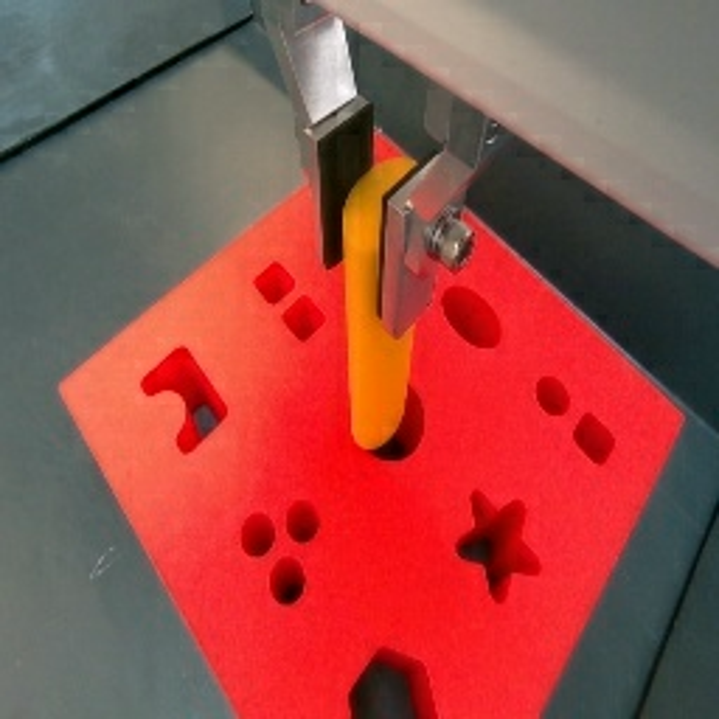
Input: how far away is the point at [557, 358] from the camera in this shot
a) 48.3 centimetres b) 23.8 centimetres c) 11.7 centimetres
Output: b
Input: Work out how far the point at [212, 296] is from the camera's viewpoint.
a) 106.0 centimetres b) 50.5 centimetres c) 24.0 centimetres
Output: c
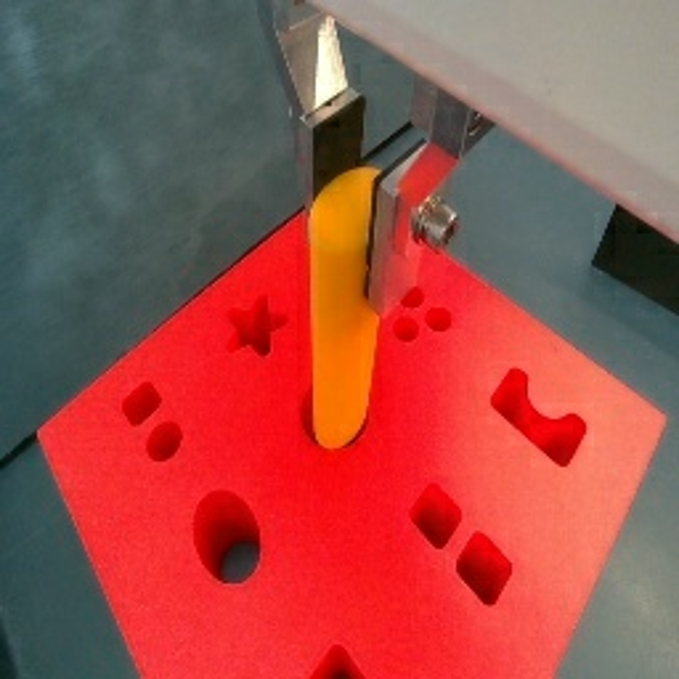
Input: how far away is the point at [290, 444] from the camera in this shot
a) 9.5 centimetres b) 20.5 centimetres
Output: b
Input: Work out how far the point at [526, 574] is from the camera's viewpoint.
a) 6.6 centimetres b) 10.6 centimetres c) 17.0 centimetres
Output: c
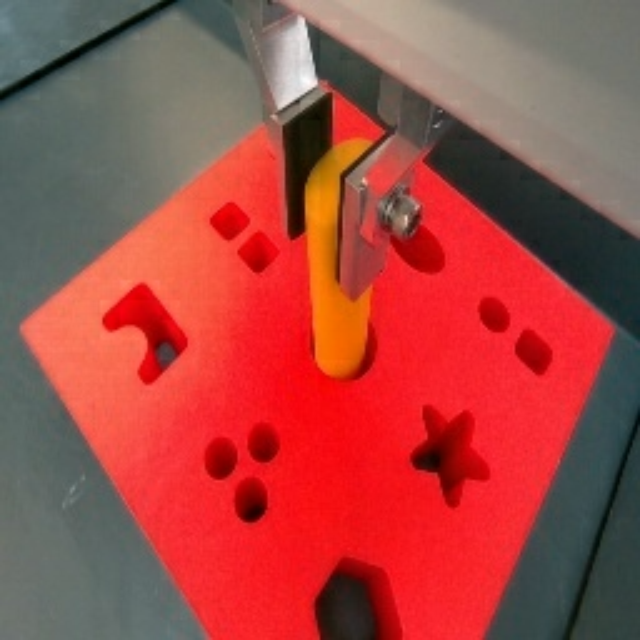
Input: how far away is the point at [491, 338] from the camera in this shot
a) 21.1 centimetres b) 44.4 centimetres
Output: a
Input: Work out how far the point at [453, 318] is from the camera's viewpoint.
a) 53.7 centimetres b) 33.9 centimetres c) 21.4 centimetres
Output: c
